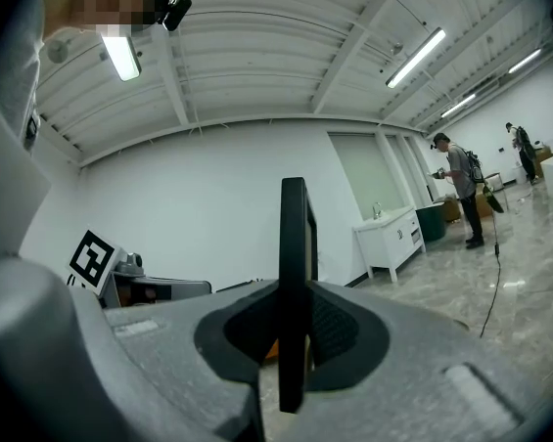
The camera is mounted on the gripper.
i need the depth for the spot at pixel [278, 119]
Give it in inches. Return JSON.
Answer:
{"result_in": 81.6}
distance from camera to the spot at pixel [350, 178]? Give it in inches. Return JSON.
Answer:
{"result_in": 92.2}
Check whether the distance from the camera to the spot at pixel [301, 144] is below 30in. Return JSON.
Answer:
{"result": false}
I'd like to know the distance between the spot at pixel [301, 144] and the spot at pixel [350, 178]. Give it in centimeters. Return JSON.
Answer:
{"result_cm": 106.1}
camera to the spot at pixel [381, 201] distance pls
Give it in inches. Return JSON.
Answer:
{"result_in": 95.5}
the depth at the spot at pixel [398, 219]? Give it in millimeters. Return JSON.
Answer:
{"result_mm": 1640}
